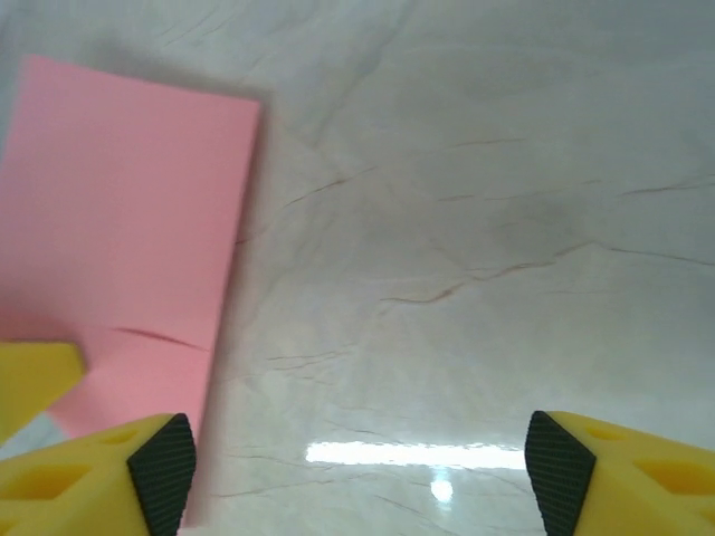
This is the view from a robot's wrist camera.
1. What depth would a depth sensor at the camera report for the salmon-pink paper sheet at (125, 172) (centimeters)? Return JSON.
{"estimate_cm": 18.6}
2. How far must I translate sideways so my jaws align with the salmon-pink paper sheet (centimeters)? Return JSON. Positive means right.
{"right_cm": -9.9}
